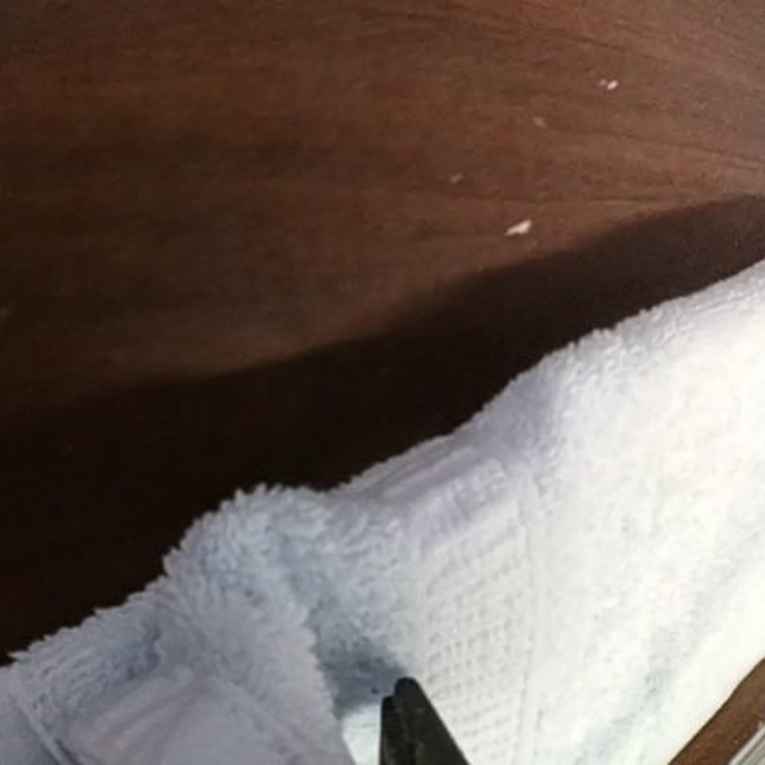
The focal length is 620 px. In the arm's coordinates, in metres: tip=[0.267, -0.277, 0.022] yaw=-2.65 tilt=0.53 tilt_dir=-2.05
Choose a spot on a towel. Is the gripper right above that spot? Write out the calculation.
Towel: pixel (579, 564)
Where the gripper would land: (319, 706)
Gap right in the image ≈ 0.058 m
Gap up in the image ≈ 0.013 m
Image right, in the arm's axes = (cos(yaw), sin(yaw)) = (cos(-2.65), sin(-2.65)) = (-0.882, -0.472)
Image up, in the arm's axes = (-sin(yaw), cos(yaw)) = (0.472, -0.882)
Move = gap right * image right + gap up * image up = 0.058 * (-0.882, -0.472) + 0.013 * (0.472, -0.882) = (-0.045, -0.039) m
New position = tip + move = (0.267, -0.277) + (-0.045, -0.039) = (0.222, -0.316) m
Distance to move = sqrt((-0.045)^2 + (-0.039)^2) = 0.060 m
Lined up (within 0.02 m)? 0.060 >= 0.02, so no
